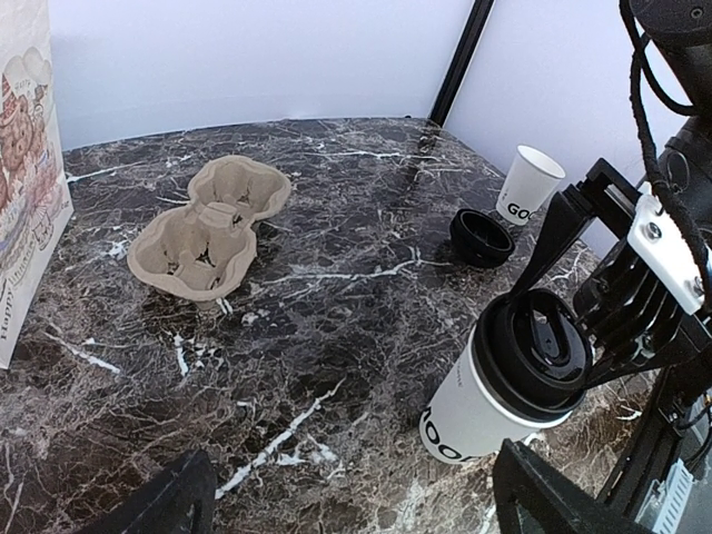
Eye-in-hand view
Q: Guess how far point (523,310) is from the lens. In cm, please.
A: 21.3 cm or so.
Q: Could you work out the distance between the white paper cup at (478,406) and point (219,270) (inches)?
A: 10.2 in
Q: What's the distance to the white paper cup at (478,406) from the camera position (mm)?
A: About 211 mm from the camera.
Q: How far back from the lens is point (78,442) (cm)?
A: Point (78,442) sits about 20.8 cm away.
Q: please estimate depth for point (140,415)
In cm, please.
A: 24.0 cm from the camera.
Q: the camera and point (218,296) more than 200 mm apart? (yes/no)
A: yes
